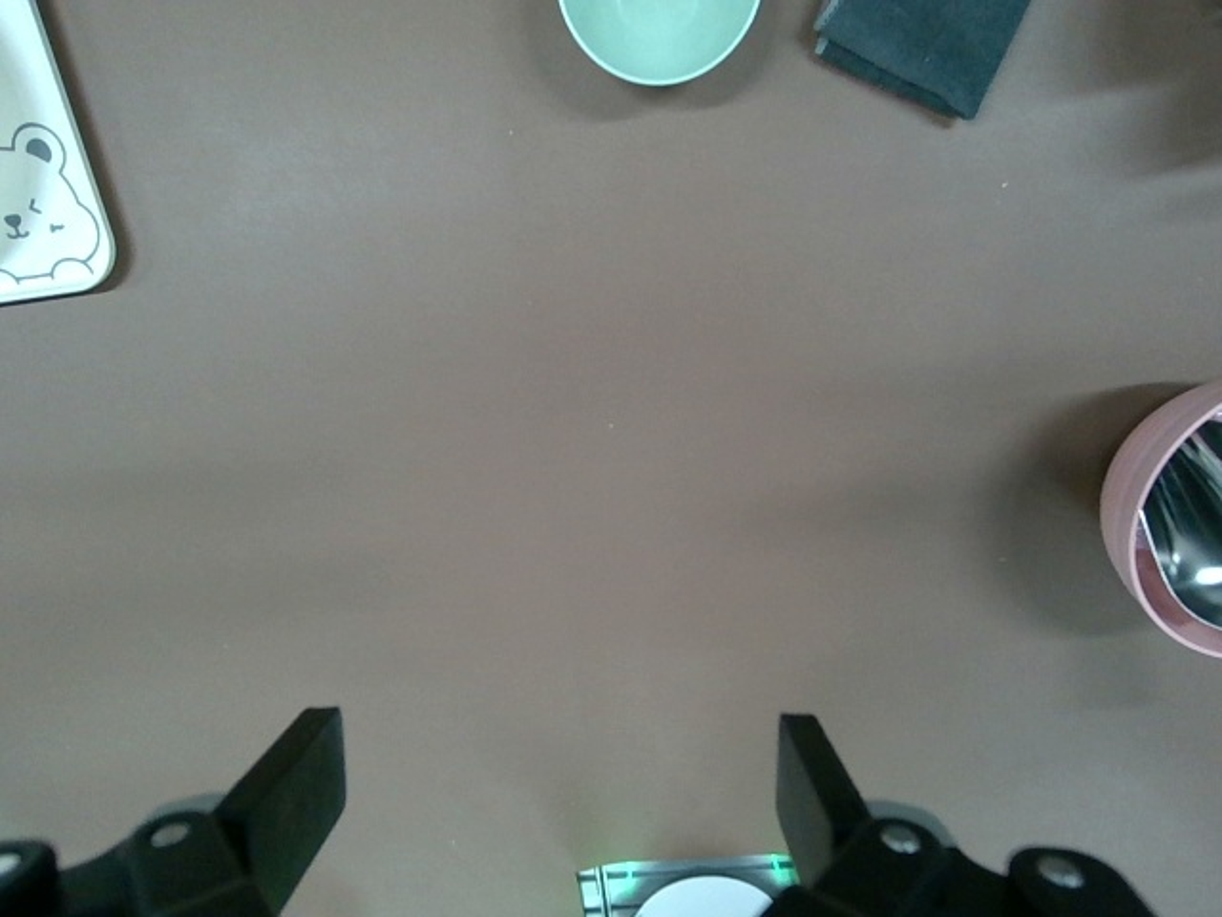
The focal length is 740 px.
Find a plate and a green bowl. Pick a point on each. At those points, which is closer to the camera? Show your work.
Plate: at (58, 239), depth ≈ 51.9 cm
Green bowl: at (655, 42), depth ≈ 46.3 cm
Depths: 46.3 < 51.9
Closer: green bowl
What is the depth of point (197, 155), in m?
0.50
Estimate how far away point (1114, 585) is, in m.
0.58
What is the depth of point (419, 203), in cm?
51.0
